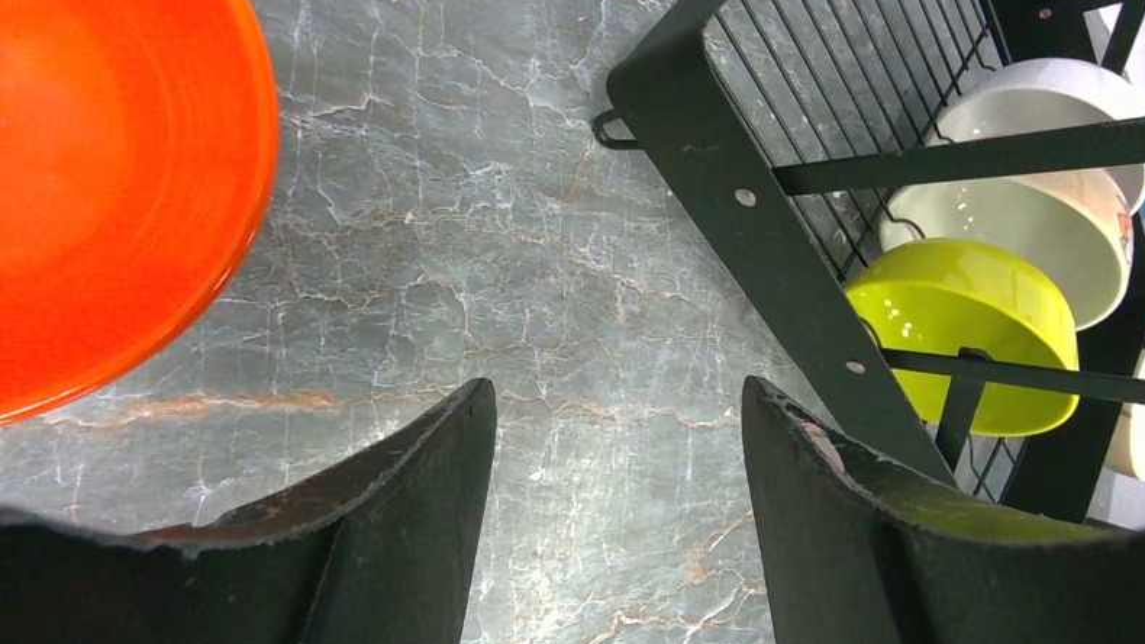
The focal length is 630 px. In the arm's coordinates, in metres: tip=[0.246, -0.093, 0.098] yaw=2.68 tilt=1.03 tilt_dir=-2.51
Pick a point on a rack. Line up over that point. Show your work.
Rack: pixel (783, 89)
Going straight down, the gripper lands at: (462, 364)
Gap right in the picture ≈ 0.170 m
Gap up in the picture ≈ 0.129 m
Picture right, in the arm's axes = (cos(yaw), sin(yaw)) = (cos(2.68), sin(2.68)) = (-0.895, 0.445)
Picture up, in the arm's axes = (-sin(yaw), cos(yaw)) = (-0.445, -0.895)
Move = gap right × picture right + gap up × picture up = 0.170 × (-0.895, 0.445) + 0.129 × (-0.445, -0.895) = (-0.210, -0.040) m
Goal = tip + move = (0.246, -0.093) + (-0.210, -0.040) = (0.036, -0.133) m
Distance to move = √((-0.210)² + (-0.040)²) = 0.214 m
Already lined up (within 0.02 m)? 0.214 ≥ 0.02, so no
